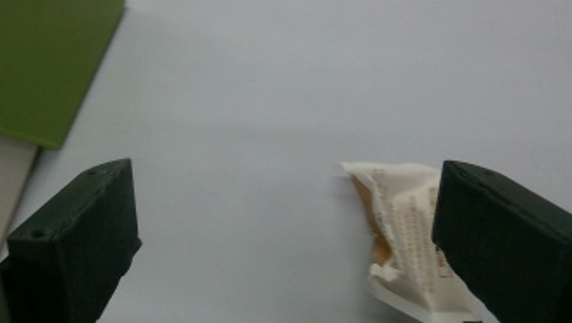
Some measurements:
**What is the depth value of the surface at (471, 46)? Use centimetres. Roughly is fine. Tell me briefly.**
The range from the camera to the surface at (471, 46) is 21 cm.

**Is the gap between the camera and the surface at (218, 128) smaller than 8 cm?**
no

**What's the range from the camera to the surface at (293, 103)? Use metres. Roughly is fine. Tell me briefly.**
The surface at (293, 103) lies at roughly 0.19 m from the camera.

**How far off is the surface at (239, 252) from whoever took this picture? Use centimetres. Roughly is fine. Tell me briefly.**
The estimated depth of the surface at (239, 252) from the camera is 15 cm.

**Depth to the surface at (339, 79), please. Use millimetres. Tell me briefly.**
The surface at (339, 79) has a depth from the camera of 203 mm.

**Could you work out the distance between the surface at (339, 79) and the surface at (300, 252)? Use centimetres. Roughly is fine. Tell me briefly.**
The Euclidean distance from the surface at (339, 79) to the surface at (300, 252) measures 10 cm.

